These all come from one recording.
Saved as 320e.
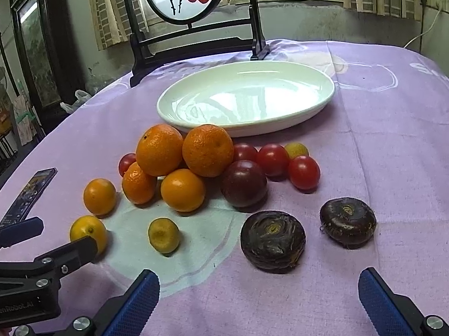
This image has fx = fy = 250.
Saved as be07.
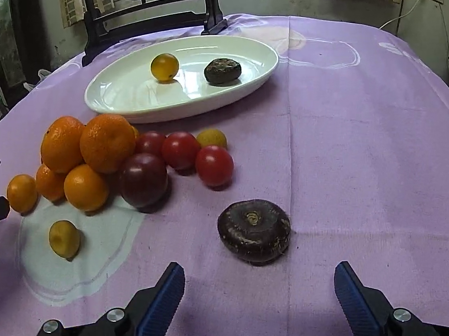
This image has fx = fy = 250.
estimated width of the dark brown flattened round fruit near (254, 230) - 0.043 m.
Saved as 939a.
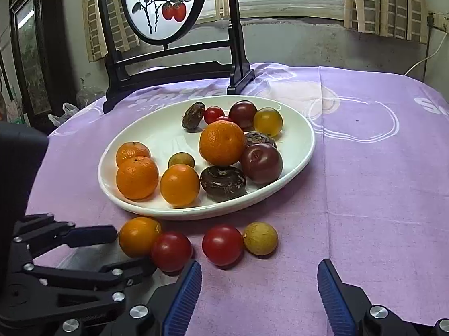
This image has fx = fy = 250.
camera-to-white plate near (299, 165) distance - 0.217 m.
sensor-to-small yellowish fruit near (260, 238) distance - 0.178 m.
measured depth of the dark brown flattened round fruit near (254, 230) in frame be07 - 0.135 m.
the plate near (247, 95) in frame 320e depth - 0.359 m.
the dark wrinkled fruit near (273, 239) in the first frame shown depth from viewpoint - 0.158 m.
